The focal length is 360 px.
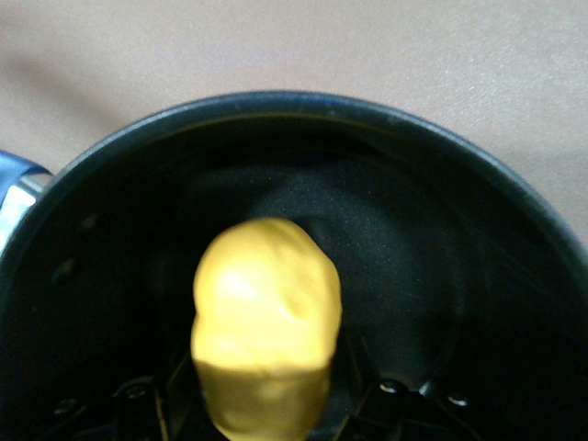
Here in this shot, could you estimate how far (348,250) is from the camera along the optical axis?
0.162 m

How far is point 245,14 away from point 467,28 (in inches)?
3.65

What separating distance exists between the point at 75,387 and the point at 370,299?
123mm

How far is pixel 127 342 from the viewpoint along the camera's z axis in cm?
15.5

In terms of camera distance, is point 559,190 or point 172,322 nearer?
point 559,190

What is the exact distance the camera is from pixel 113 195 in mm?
108

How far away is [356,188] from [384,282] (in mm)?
45

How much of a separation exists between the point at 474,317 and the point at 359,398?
0.226 ft

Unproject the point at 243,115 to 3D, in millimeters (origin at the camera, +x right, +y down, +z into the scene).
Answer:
(-11, -23, 75)

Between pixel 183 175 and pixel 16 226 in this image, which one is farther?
pixel 183 175

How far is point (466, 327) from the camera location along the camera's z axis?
16.0 cm

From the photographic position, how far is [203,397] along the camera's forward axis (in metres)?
0.128

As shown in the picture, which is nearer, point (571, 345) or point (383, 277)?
point (571, 345)

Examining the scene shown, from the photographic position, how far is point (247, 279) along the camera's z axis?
0.375 feet

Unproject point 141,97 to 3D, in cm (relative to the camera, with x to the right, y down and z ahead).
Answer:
(-7.1, -5.7, 16.3)

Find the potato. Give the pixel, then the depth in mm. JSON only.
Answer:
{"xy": [265, 326], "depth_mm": 115}

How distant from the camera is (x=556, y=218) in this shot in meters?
0.072

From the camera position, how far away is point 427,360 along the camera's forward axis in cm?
16.8
